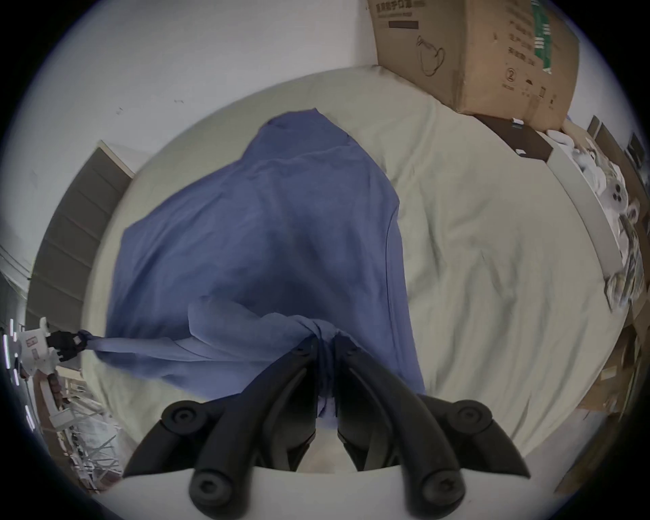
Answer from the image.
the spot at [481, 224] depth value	17.5 centimeters
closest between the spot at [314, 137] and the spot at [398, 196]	The spot at [398, 196]
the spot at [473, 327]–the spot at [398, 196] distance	16.6 centimeters
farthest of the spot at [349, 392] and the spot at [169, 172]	The spot at [169, 172]
